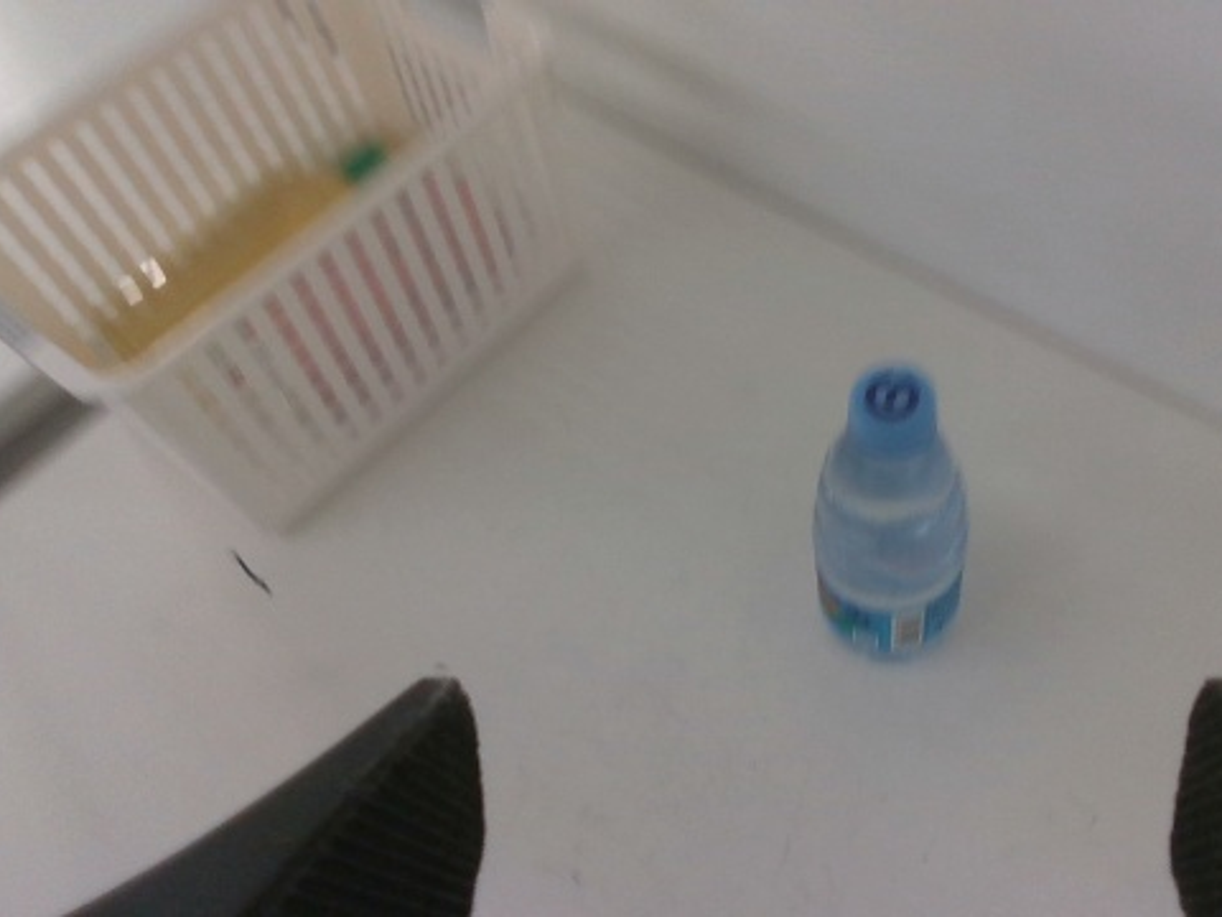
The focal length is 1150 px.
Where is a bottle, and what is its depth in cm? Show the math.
Location: (887, 526)
Edge pixels: (815, 510), (966, 510)
Apparent span = 966 - 815 = 151 px
Real span: about 5.7 cm
Depth = focal length * real span / apparent span = 1150 * 5.7 / 151 = 43.4 cm
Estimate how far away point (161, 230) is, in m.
0.622
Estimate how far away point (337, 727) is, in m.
0.520
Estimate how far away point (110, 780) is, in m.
0.514
